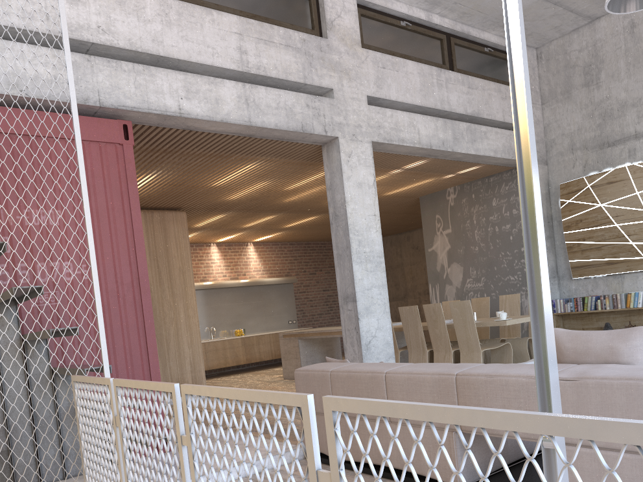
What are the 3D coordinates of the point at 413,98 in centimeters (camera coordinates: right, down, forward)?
(120, -184, 781)

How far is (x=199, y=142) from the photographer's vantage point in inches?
257

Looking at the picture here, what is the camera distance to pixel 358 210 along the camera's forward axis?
6911 millimetres

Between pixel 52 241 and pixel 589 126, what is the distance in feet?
25.8

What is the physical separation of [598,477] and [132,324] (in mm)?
3998

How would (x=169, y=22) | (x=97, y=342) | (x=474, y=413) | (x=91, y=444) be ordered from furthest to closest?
(x=169, y=22) > (x=97, y=342) > (x=91, y=444) > (x=474, y=413)

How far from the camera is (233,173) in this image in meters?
8.00

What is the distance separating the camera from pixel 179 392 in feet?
7.78

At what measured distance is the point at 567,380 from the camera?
111 inches

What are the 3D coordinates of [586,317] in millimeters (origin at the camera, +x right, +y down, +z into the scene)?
(4231, 1220, 8987)

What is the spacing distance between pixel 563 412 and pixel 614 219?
255 inches

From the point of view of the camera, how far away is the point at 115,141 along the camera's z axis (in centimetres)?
537

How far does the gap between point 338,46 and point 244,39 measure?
1.31m

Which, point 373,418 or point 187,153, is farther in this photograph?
point 187,153

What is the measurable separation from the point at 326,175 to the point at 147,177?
8.01 feet

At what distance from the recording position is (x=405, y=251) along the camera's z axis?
16.6 metres

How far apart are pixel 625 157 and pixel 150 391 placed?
8.26 metres

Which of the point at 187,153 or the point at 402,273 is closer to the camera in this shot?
the point at 187,153

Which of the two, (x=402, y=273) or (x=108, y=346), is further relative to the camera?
(x=402, y=273)

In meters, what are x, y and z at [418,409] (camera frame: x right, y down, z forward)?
(0.22, 0.39, 1.27)

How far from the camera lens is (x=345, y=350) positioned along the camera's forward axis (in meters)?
6.84

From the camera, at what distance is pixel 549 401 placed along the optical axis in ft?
7.24

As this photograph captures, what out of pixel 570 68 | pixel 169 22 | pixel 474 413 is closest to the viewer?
pixel 474 413
